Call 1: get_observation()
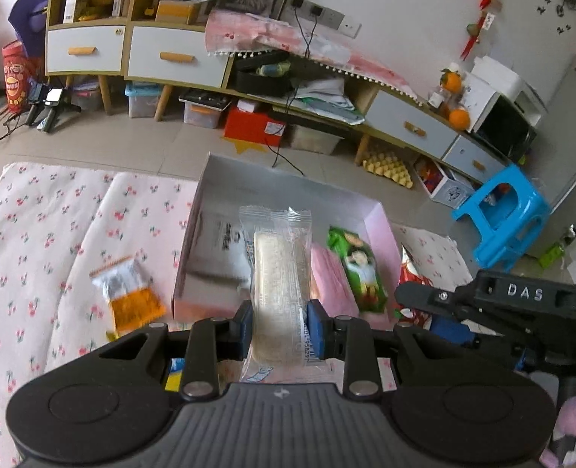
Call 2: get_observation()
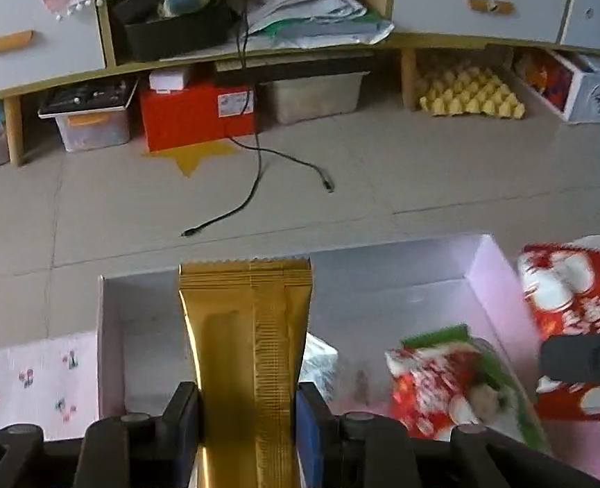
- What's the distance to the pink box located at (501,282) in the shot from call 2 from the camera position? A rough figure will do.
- 0.32 m
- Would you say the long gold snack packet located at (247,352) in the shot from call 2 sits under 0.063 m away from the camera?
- no
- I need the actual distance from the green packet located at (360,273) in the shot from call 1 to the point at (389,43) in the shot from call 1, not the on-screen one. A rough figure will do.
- 1.21 m
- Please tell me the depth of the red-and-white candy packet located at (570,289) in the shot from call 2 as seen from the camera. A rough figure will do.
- 0.20 m
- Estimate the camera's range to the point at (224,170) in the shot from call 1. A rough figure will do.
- 0.33 m
